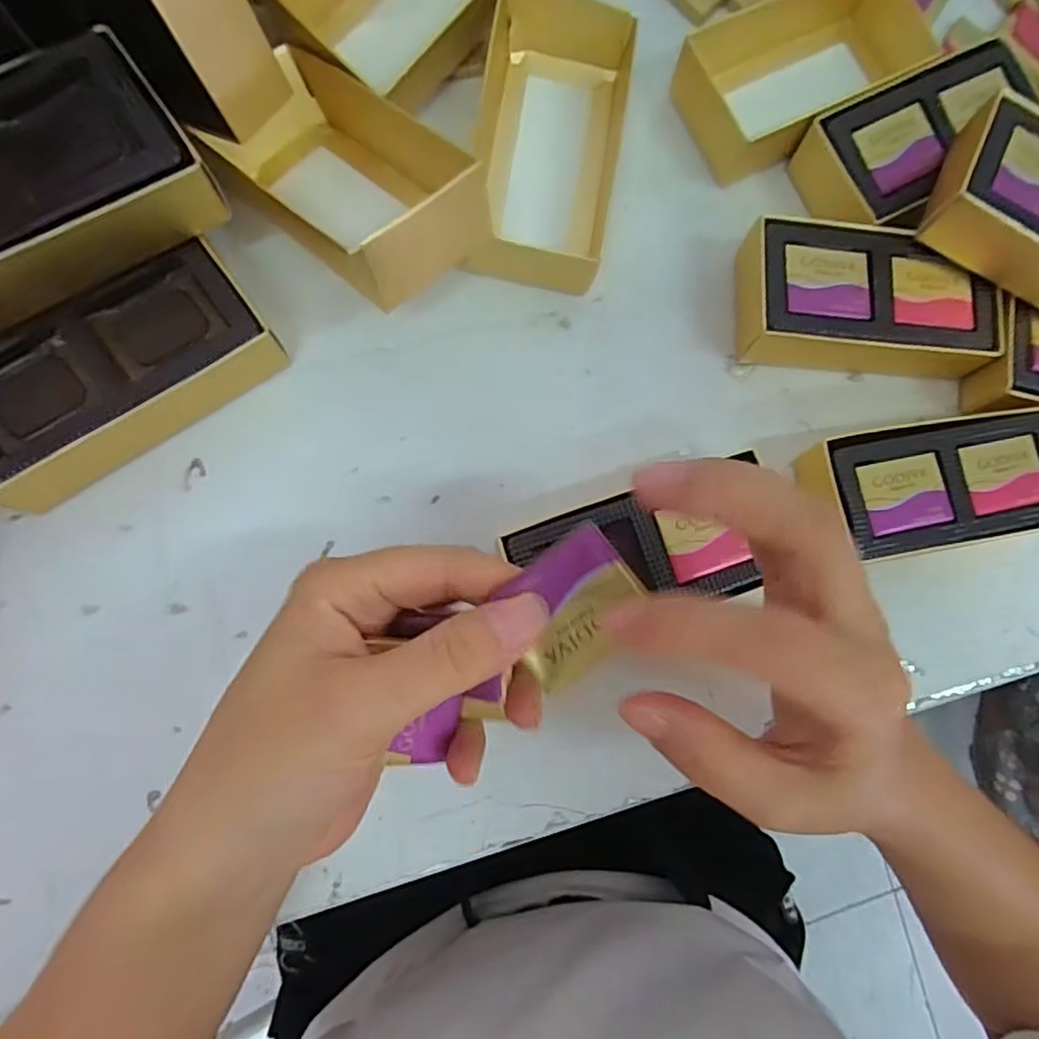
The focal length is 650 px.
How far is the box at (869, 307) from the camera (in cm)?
30.5
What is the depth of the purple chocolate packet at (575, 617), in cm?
17.7
